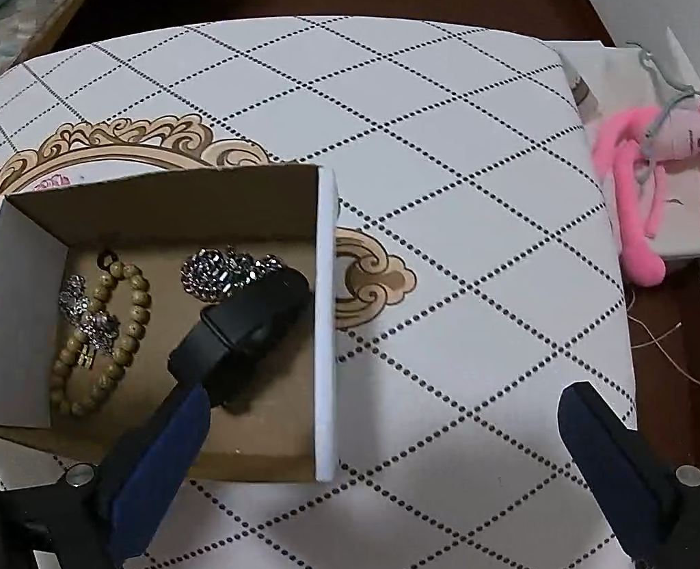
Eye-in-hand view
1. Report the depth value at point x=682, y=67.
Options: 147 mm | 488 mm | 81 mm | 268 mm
488 mm
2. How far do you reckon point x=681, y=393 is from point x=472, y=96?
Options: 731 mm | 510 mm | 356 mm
731 mm
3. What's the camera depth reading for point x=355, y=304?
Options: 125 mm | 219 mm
219 mm
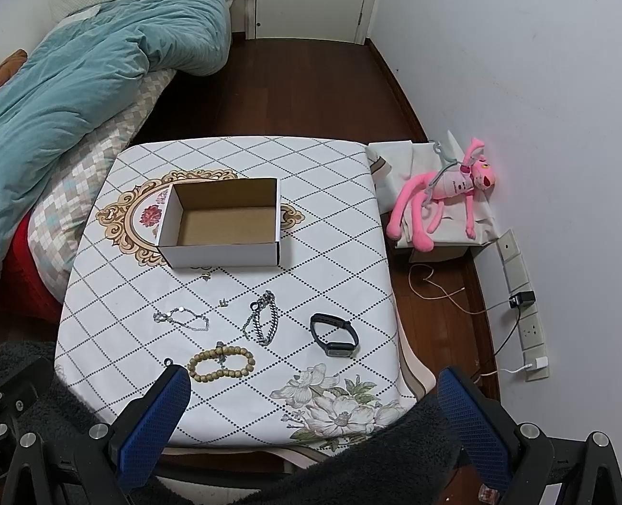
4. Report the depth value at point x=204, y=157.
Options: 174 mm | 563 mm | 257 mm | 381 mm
563 mm
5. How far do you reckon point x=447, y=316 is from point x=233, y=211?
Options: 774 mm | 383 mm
774 mm
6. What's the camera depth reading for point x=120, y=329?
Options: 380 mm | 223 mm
380 mm
